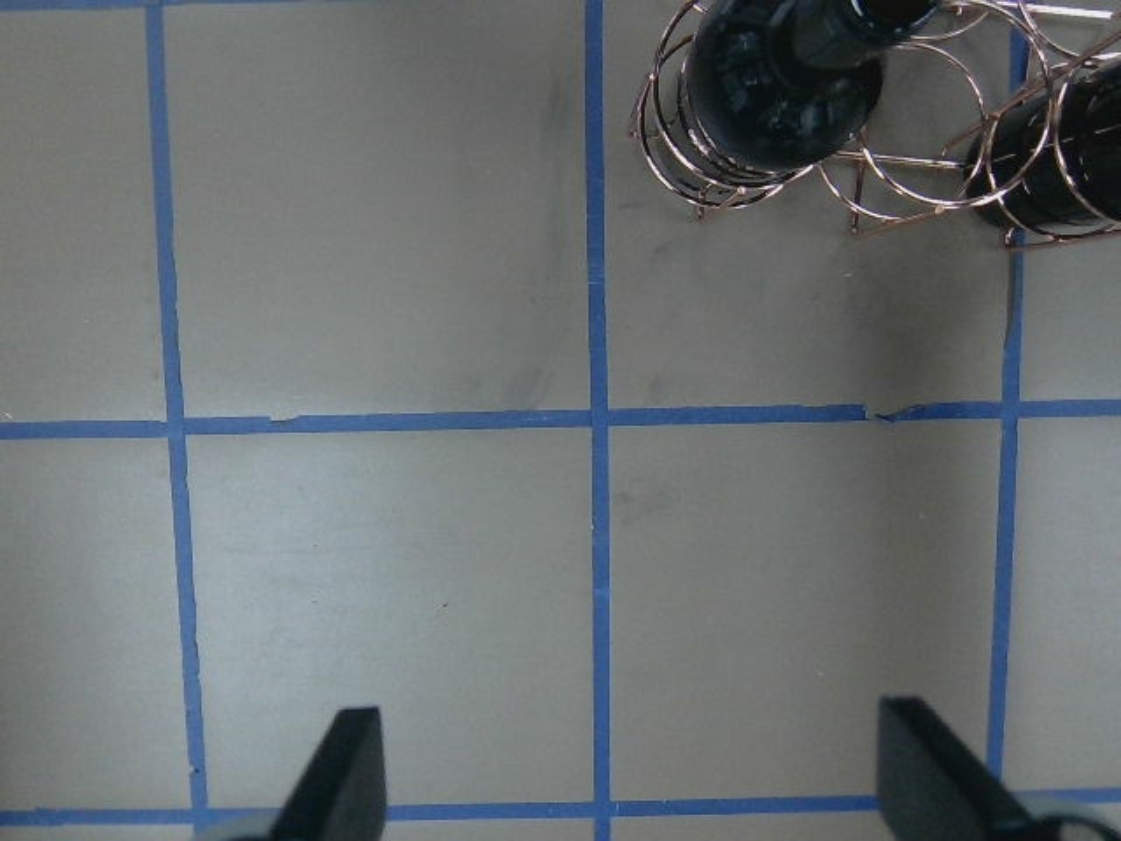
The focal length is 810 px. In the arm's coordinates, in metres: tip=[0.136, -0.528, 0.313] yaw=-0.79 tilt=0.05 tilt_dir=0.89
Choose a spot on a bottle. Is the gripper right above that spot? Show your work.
Bottle: at (783, 74)
Going straight down, the gripper lands at: (590, 497)
Gap right in the image ≈ 0.061 m
Gap up in the image ≈ 0.169 m
Image right, in the arm's axes = (cos(yaw), sin(yaw)) = (cos(-0.79), sin(-0.79)) = (0.704, -0.710)
Image up, in the arm's axes = (-sin(yaw), cos(yaw)) = (0.710, 0.704)
Move = gap right * image right + gap up * image up = 0.061 * (0.704, -0.710) + 0.169 * (0.710, 0.704) = (0.163, 0.076) m
New position = tip + move = (0.136, -0.528) + (0.163, 0.076) = (0.299, -0.452) m
Length of the move = sqrt(0.163^2 + 0.076^2) = 0.180 m
Lined up (within 0.02 m)? 0.180 >= 0.02, so no
